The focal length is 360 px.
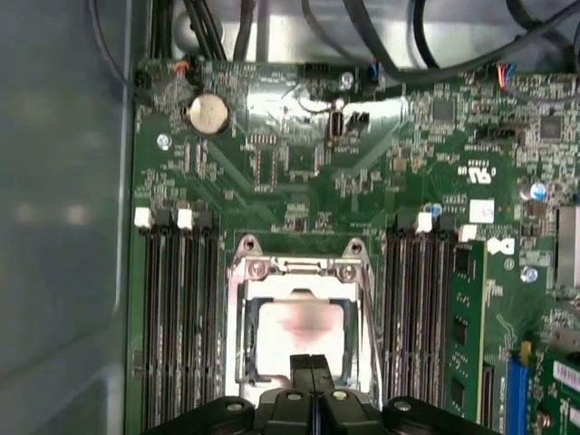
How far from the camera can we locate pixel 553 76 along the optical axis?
0.189 meters

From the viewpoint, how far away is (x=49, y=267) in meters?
0.130

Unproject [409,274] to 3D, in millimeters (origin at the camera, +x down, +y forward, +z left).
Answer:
(27, 185, -62)

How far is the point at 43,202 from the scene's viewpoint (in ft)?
0.409

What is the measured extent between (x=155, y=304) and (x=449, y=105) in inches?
7.29

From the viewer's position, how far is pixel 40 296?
125mm

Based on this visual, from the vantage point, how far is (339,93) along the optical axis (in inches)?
7.43

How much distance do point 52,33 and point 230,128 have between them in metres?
0.084

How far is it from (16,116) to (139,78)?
0.079 m

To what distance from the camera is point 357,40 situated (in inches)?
7.97

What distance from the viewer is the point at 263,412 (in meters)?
0.105

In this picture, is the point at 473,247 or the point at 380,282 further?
the point at 380,282

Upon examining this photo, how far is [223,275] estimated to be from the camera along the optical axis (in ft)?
0.612

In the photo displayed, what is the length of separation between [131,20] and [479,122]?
0.189 metres

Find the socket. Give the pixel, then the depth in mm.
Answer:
(243, 317), 186 mm

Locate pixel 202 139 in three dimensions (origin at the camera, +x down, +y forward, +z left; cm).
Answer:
(-4.3, 18.8, 4.5)

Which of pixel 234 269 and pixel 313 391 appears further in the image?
pixel 234 269

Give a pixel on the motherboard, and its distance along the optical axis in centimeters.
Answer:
(291, 163), 18.8 centimeters
